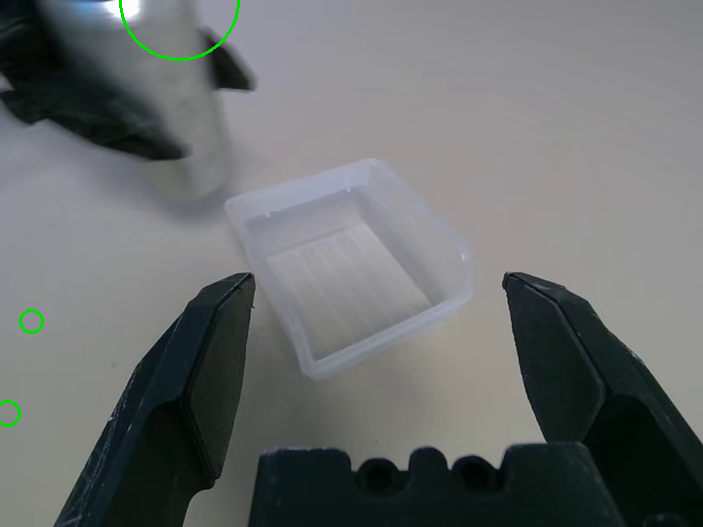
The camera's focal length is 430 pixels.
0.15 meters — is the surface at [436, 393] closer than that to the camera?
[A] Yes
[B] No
[B] No

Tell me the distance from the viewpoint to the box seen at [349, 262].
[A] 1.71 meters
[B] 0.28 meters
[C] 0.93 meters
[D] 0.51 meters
[B] 0.28 meters

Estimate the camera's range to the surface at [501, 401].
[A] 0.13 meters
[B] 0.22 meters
[B] 0.22 meters

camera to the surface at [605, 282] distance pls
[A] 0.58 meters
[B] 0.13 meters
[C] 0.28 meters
[C] 0.28 meters

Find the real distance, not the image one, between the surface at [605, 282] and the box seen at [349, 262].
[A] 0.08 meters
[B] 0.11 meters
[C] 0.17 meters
[C] 0.17 meters

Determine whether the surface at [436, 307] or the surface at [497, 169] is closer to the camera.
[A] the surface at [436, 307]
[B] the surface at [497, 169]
[A] the surface at [436, 307]

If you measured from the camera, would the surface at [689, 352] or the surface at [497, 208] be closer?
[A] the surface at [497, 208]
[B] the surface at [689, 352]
[B] the surface at [689, 352]

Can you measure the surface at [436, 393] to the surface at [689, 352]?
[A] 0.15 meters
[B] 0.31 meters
[A] 0.15 meters

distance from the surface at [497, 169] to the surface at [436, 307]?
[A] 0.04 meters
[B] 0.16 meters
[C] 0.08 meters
[B] 0.16 meters

